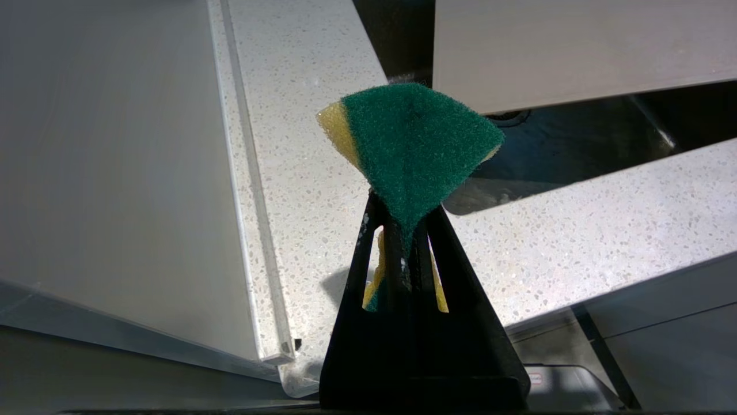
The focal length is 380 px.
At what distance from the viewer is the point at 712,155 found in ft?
1.149

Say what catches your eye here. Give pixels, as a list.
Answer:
- board (575,46)
- green-and-yellow sponge (411,144)

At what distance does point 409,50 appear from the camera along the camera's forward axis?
65.7 centimetres

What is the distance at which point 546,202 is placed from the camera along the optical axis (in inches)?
13.18

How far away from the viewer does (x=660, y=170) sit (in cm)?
34.5
